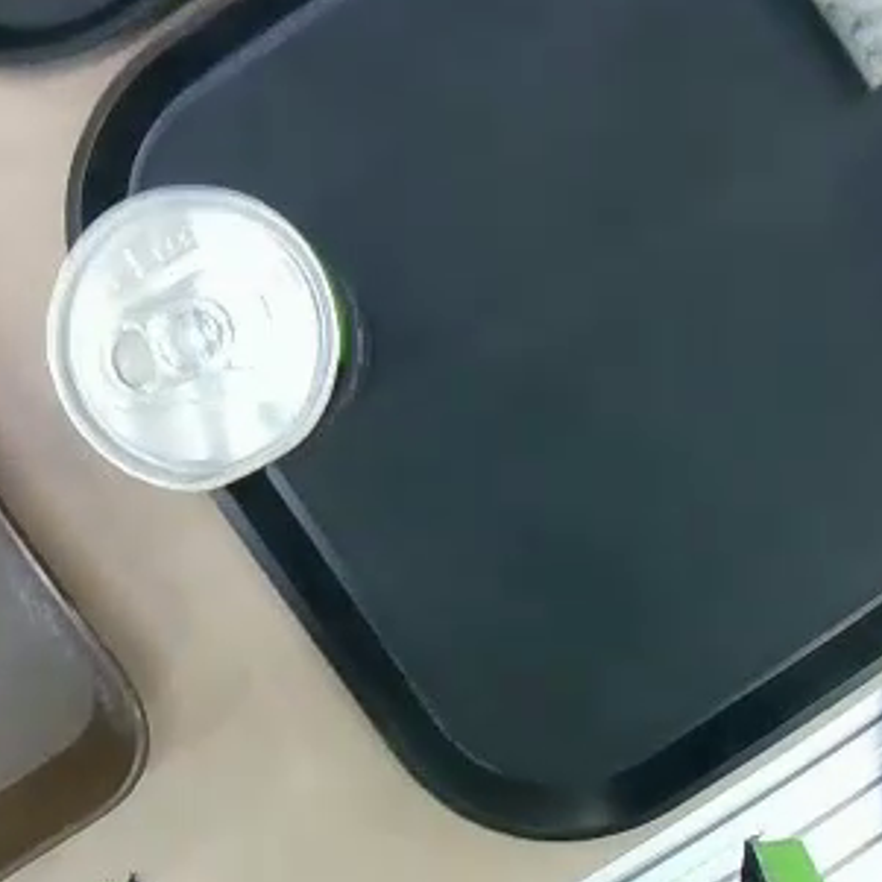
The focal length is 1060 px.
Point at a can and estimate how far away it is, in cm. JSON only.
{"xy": [200, 326], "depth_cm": 17.8}
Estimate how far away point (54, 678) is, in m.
0.315
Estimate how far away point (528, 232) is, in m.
0.288
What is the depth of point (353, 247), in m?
0.289
